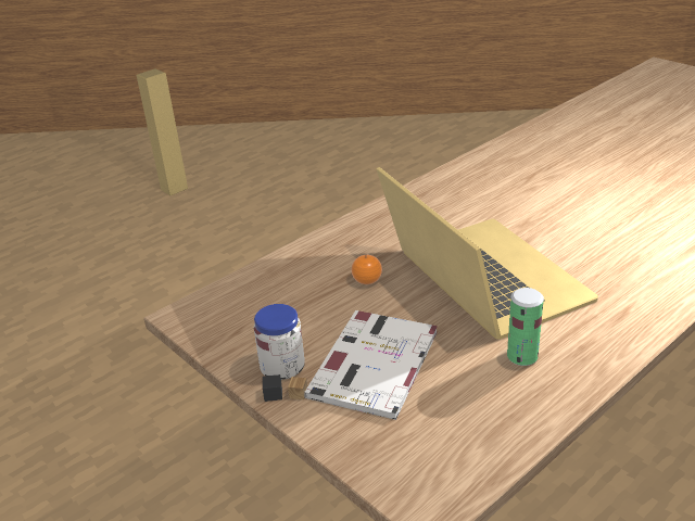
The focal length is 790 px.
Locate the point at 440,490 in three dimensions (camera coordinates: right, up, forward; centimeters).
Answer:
(13.5, -33.5, 115.2)

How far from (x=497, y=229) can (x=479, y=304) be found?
0.351m

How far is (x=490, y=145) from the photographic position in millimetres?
2088

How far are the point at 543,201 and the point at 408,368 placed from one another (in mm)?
672

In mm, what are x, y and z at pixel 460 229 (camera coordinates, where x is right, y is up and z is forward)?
(248, 68, 1725)

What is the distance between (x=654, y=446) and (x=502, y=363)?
1.004 m

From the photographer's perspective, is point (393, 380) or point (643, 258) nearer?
point (393, 380)

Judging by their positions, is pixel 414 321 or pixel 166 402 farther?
pixel 166 402

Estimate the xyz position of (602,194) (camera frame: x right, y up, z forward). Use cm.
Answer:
(59.3, 15.3, 183.9)

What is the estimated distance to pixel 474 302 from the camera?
143.2cm

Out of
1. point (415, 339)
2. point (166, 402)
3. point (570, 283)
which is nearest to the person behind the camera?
point (415, 339)

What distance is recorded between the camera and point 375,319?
4.836ft

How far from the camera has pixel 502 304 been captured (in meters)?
1.491

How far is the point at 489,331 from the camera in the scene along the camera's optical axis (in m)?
1.439

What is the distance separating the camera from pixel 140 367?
254.1 cm

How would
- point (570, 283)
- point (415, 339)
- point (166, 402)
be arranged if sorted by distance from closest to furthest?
point (415, 339) → point (570, 283) → point (166, 402)

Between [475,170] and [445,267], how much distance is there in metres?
0.570

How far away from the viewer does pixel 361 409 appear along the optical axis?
4.251 ft

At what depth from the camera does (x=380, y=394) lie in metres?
1.306

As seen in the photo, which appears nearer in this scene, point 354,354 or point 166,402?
point 354,354

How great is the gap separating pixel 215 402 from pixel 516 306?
1326 millimetres

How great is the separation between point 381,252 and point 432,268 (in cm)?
17.0

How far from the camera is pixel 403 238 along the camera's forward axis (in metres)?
1.627
